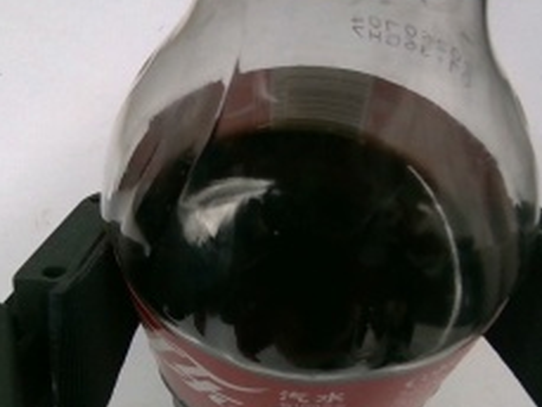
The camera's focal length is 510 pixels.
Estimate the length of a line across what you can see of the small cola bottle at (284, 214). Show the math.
Real size ≈ 6.4 cm
Endpoints: (105, 214), (536, 214)
Apparent size = 536 - 105 = 431 px
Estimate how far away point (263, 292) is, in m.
0.065
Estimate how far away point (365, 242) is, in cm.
6.3
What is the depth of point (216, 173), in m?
0.064
